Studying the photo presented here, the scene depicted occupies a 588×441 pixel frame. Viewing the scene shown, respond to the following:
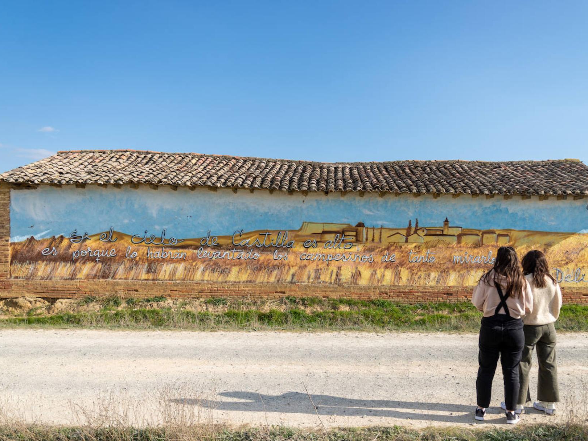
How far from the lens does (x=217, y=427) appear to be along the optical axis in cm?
420

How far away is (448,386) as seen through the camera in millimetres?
5657

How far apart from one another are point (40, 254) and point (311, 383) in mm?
10101

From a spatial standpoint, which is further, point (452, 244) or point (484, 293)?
point (452, 244)

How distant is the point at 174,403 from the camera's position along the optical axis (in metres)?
4.76

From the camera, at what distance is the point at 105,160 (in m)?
14.0

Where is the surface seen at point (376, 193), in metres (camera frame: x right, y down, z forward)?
(2.55, -0.84, 12.54)

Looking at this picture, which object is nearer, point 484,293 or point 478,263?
point 484,293

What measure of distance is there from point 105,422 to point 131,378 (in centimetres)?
168

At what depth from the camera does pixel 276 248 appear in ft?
41.0

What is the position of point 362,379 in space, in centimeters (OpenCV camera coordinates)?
(101, 232, 595)

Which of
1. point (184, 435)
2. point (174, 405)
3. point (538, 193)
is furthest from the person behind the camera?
point (538, 193)

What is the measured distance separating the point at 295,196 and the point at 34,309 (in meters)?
7.90

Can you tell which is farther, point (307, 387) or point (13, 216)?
point (13, 216)

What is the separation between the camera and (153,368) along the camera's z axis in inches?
254

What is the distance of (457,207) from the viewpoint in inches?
494

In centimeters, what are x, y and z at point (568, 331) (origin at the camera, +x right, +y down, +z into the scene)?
(621, 251, 893)

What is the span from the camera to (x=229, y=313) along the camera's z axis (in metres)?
10.9

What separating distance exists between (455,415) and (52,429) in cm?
438

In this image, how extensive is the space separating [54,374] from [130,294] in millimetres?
6195

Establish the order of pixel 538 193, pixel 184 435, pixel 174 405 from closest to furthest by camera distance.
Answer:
pixel 184 435 < pixel 174 405 < pixel 538 193

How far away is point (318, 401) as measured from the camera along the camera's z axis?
5.16 m

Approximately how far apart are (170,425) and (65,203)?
10.3 meters
